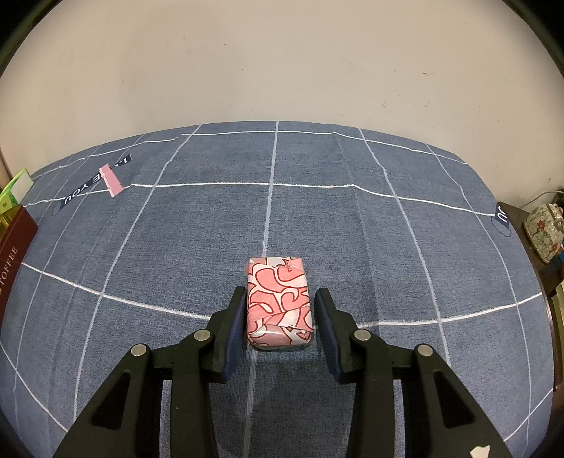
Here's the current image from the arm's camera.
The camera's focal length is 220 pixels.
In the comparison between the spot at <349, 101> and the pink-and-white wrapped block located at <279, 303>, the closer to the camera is the pink-and-white wrapped block located at <279, 303>.
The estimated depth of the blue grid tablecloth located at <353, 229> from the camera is 16.2 cm.
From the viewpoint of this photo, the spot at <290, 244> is 15.3 cm away.
